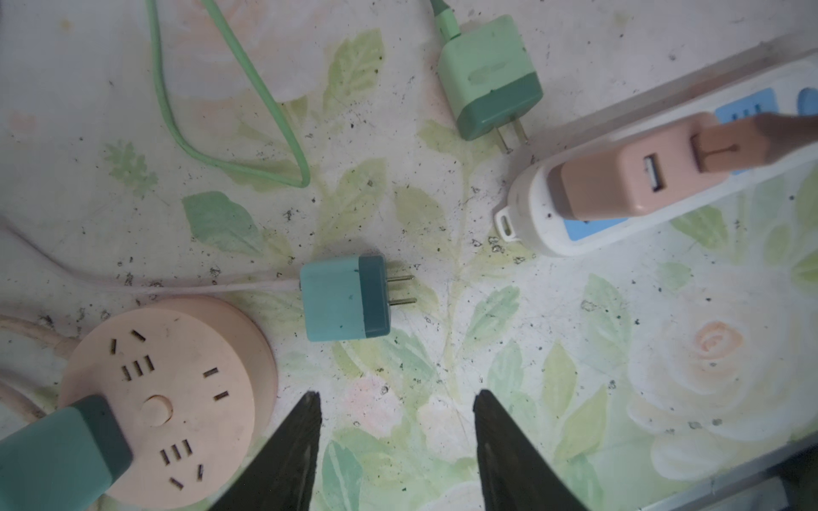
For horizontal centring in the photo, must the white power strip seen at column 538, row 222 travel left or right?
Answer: left
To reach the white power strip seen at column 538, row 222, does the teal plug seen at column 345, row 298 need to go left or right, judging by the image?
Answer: right
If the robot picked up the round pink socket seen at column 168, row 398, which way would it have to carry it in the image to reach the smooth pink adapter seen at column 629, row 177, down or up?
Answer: up
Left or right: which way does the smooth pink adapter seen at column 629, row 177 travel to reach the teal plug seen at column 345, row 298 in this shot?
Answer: left
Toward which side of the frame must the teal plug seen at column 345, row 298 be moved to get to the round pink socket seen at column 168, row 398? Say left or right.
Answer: left
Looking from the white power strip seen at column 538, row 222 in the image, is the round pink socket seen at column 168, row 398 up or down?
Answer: down
